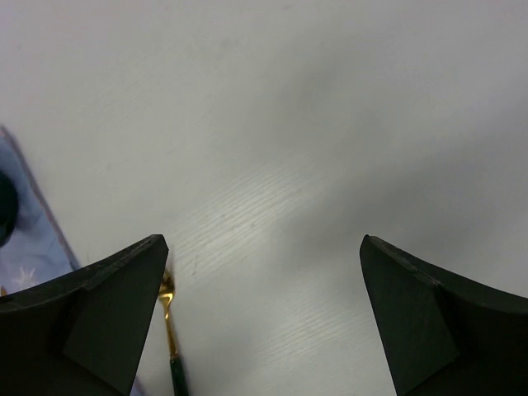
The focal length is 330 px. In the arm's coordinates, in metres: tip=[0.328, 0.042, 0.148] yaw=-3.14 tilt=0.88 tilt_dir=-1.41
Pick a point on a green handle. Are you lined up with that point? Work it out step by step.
Green handle: pixel (176, 367)
Going straight down, the gripper lands at: (294, 221)
Gap right in the image ≈ -0.113 m
Gap up in the image ≈ -0.142 m
Image right, in the arm's axes = (cos(yaw), sin(yaw)) = (cos(-3.14), sin(-3.14)) = (-1.000, -0.002)
Image up, in the arm's axes = (-sin(yaw), cos(yaw)) = (0.002, -1.000)
Move = gap right · image right + gap up · image up = -0.113 · (-1.000, -0.002) + (-0.142) · (0.002, -1.000) = (0.113, 0.142) m
Target = tip + move = (0.328, 0.042) + (0.113, 0.142) = (0.441, 0.184) m
Length of the move = √(0.113² + 0.142²) = 0.181 m
Lined up (within 0.02 m)? 0.181 ≥ 0.02, so no
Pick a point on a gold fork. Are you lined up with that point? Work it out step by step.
Gold fork: pixel (166, 296)
Going straight down, the gripper lands at: (294, 221)
Gap right in the image ≈ -0.125 m
Gap up in the image ≈ -0.074 m
Image right, in the arm's axes = (cos(yaw), sin(yaw)) = (cos(-3.14), sin(-3.14)) = (-1.000, -0.002)
Image up, in the arm's axes = (-sin(yaw), cos(yaw)) = (0.002, -1.000)
Move = gap right · image right + gap up · image up = -0.125 · (-1.000, -0.002) + (-0.074) · (0.002, -1.000) = (0.125, 0.074) m
Target = tip + move = (0.328, 0.042) + (0.125, 0.074) = (0.453, 0.116) m
Length of the move = √(0.125² + 0.074²) = 0.145 m
Lined up (within 0.02 m)? 0.145 ≥ 0.02, so no
